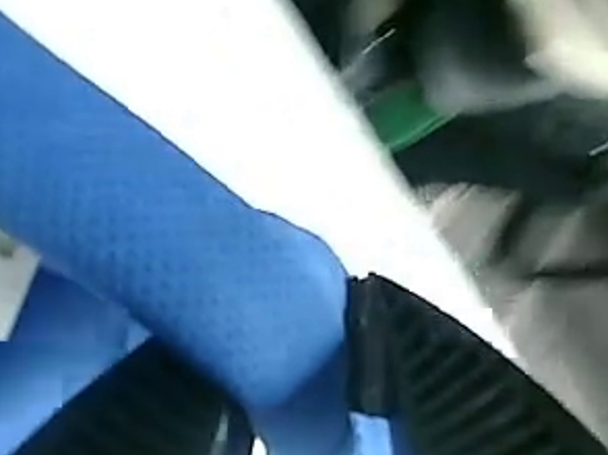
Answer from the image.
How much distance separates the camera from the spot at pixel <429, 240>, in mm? 338 mm or so.
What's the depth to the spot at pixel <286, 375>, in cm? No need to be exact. Its depth is about 12 cm.
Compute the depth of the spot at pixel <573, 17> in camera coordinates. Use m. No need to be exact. About 0.48 m from the camera.
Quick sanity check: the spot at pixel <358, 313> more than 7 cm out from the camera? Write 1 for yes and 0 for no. 1
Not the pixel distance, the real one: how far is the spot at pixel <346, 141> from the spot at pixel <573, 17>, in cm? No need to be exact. Around 23 cm.
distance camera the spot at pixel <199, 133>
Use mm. It's roughly 282 mm from the lens.
